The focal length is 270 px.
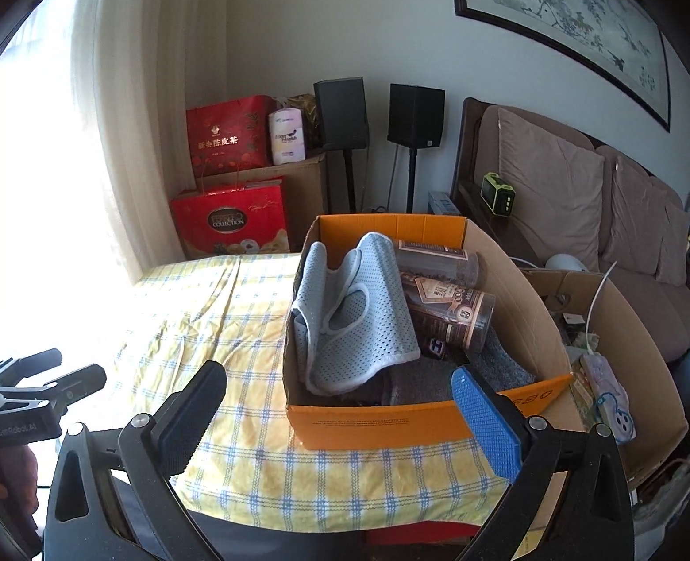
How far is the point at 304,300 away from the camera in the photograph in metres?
0.24

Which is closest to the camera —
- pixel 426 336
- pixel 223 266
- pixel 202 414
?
pixel 202 414

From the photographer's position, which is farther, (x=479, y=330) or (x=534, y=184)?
(x=534, y=184)

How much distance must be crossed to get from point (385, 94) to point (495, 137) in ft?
1.41

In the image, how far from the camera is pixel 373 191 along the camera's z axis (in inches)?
42.39

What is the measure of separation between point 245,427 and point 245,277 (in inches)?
10.20

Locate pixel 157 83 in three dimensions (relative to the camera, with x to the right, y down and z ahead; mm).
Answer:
(-460, -491, 418)

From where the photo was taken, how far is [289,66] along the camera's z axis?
30.13 inches

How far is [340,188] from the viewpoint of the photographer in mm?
1014

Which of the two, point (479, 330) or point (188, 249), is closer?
point (479, 330)

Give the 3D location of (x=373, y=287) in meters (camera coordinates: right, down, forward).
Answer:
(0.028, 0.007, 0.269)

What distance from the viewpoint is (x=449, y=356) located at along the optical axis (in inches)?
11.27

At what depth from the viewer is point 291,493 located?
0.18 metres

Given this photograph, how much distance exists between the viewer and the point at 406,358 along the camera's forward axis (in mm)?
204

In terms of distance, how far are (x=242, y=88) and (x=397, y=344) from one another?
3.499 feet

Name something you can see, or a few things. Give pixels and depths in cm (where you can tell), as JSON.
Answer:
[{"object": "larger brown cardboard box", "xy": [634, 336]}, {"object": "brown sofa", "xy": [568, 189]}, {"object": "light blue mesh cloth", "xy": [354, 309]}, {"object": "orange cardboard box", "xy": [381, 425], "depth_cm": 17.4}]

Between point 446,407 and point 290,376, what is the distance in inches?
4.64

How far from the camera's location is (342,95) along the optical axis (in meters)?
0.64
